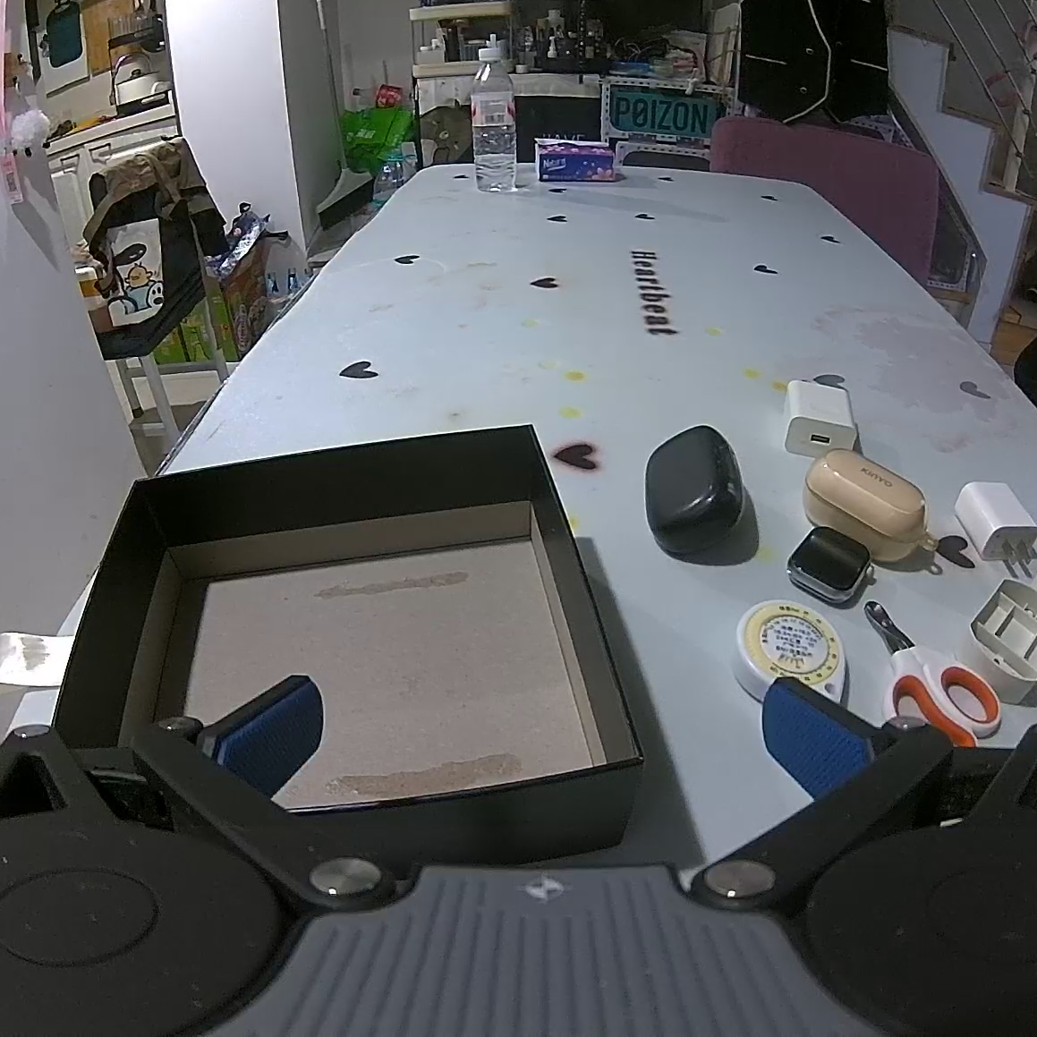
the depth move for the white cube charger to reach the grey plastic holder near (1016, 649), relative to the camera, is closer
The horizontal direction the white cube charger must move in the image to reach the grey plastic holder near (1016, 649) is right.
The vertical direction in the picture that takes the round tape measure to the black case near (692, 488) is up.
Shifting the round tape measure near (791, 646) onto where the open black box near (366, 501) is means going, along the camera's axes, 19.1 cm left, 6.3 cm up and 4.1 cm forward.
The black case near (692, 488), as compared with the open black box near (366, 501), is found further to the right in the image.
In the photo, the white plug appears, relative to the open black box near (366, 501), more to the right.
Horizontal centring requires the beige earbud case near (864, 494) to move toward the left.
